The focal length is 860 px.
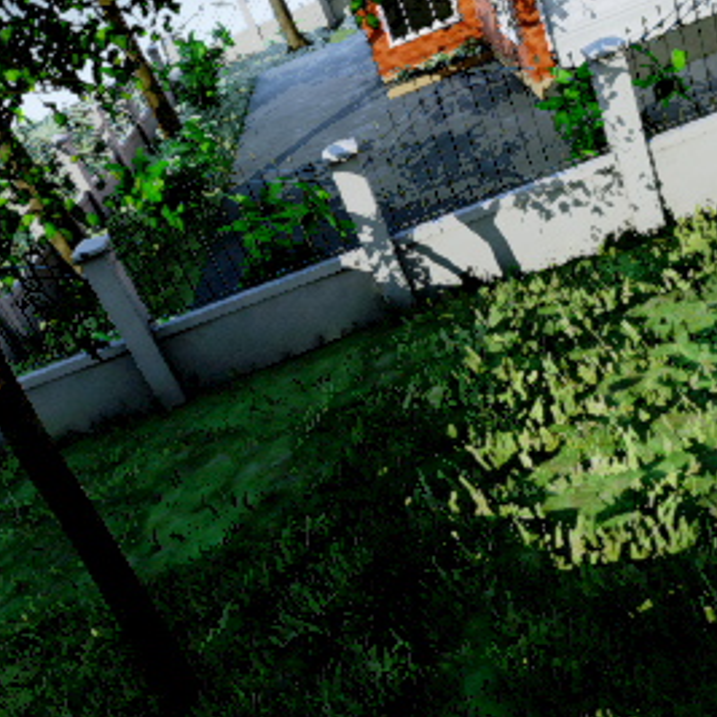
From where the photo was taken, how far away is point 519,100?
58.7ft

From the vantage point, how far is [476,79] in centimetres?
2068

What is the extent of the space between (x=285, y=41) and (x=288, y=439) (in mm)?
31271

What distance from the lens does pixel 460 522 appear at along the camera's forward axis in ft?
23.6

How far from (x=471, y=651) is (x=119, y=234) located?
16207 millimetres

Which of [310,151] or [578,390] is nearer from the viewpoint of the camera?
[578,390]

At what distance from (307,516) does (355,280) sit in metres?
3.92

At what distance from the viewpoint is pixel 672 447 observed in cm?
717

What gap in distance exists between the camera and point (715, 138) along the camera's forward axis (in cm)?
1030

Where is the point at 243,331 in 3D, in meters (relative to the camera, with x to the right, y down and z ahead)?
(-1.49, -0.38, 11.24)

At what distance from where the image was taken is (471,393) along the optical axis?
8.72 meters

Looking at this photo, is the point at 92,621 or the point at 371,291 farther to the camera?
the point at 371,291

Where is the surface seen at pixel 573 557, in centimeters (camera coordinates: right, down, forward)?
(162, 148, 649)

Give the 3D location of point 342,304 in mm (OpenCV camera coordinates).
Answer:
(-196, -720, 11130)

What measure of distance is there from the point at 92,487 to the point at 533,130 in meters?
10.4

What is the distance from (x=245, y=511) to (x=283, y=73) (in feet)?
84.9

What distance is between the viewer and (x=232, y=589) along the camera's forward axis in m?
7.71

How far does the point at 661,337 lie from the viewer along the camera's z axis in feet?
27.9

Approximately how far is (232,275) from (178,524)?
7.24 meters

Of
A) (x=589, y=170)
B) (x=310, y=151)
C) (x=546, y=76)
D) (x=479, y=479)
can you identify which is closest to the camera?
(x=479, y=479)

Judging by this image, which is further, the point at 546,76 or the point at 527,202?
the point at 546,76

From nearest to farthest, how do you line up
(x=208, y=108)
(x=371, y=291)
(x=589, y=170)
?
1. (x=589, y=170)
2. (x=371, y=291)
3. (x=208, y=108)

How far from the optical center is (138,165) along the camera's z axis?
16.4 metres
